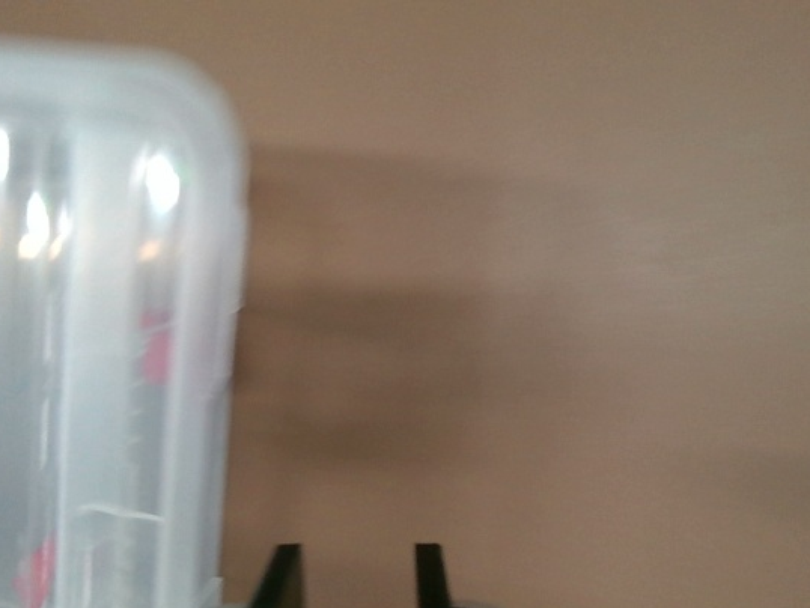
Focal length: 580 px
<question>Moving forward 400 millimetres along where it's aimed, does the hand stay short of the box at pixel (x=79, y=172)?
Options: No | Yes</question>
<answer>No</answer>
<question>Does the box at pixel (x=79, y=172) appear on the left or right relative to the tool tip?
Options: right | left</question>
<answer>left</answer>
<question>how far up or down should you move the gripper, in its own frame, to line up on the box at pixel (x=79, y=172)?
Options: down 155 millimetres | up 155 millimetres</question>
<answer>up 155 millimetres</answer>
